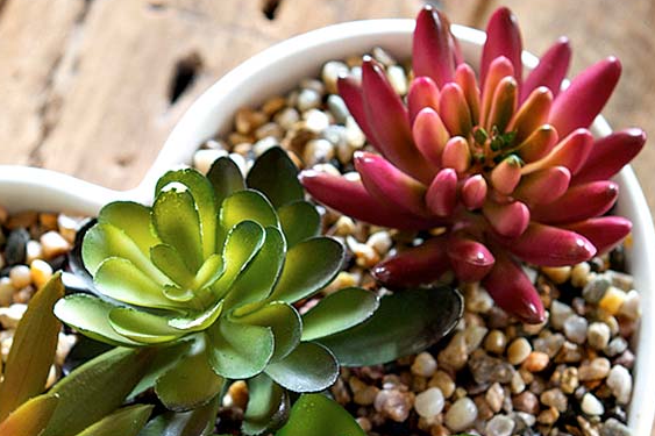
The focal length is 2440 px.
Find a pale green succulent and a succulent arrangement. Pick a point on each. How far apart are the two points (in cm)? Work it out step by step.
Pale green succulent: pixel (234, 297), depth ~ 54.6 cm
Succulent arrangement: pixel (262, 348), depth ~ 53.8 cm
Gap in the image plane ~ 1.3 cm
Depth gap = 54.6 - 53.8 = 0.8 cm
Distance = sqrt(gap in the image plane**2 + depth gap**2) = sqrt(1.3**2 + 0.8**2) = 1.5 cm
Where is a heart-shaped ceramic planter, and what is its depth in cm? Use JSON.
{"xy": [84, 202], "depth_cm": 60.7}
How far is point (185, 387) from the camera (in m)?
0.549
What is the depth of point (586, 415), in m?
0.594
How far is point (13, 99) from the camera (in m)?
0.675
